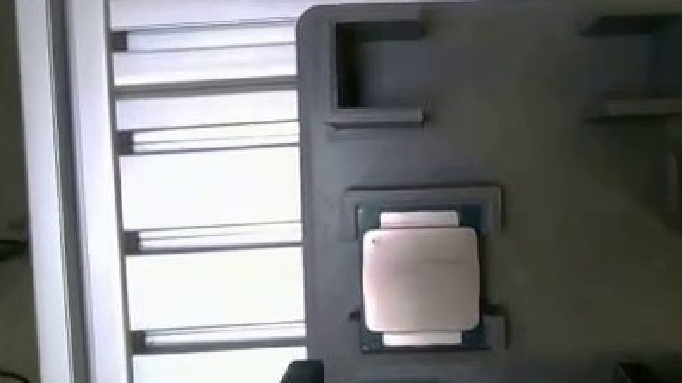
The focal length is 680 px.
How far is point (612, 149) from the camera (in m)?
0.255
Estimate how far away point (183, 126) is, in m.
0.263
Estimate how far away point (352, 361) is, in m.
0.249
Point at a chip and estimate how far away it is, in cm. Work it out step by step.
Location: (419, 280)
Edges: (420, 209), (425, 348)
Apparent size = √((425 − 420)² + (348 − 209)²) = 139 px
Physical size ≈ 5.0 cm
Distance from the camera = focal length × physical size ÷ apparent size = 680 × 5.0 ÷ 139 = 24.5 cm
